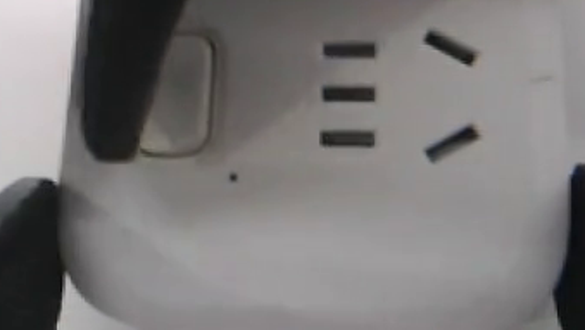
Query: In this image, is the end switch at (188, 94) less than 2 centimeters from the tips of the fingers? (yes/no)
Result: No
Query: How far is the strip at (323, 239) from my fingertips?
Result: 1.2 centimeters
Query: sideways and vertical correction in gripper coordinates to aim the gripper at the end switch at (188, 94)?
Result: 1.7 centimeters to the left, 2.4 centimeters up
